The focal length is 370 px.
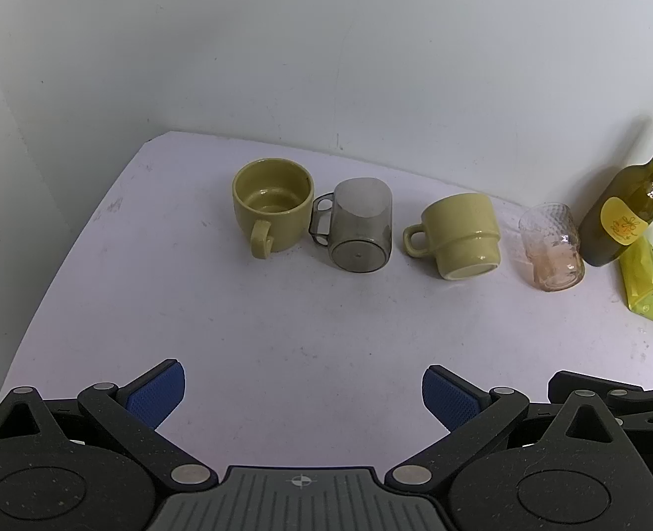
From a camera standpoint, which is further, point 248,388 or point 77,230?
point 77,230

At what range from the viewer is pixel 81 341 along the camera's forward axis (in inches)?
12.94

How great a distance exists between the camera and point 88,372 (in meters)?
0.31

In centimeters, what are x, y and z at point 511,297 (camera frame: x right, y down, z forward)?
(23.4, 3.8, 42.6)

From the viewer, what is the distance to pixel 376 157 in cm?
53.2

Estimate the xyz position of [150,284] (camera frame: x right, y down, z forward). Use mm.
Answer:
(-198, 20, 383)

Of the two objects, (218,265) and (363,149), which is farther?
(363,149)

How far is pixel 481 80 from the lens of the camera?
0.39m

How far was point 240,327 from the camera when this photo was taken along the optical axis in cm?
36.6

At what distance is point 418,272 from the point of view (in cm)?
42.7

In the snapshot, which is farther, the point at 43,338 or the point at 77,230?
the point at 77,230

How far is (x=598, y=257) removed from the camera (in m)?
0.46

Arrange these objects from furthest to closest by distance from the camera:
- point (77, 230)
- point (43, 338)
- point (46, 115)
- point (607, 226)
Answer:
1. point (77, 230)
2. point (46, 115)
3. point (607, 226)
4. point (43, 338)

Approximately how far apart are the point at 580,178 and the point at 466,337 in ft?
1.01

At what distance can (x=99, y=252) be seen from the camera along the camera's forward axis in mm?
398

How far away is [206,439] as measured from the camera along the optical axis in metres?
0.30

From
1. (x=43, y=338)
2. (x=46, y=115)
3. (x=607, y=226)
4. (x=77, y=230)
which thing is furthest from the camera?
(x=77, y=230)

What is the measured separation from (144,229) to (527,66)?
1.690ft

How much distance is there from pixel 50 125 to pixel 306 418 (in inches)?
27.58

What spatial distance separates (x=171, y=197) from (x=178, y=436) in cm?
30.9

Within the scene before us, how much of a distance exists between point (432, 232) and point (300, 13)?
0.989 feet

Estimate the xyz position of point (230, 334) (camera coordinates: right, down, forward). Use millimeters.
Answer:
(-96, 69, 360)

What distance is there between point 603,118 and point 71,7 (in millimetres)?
760
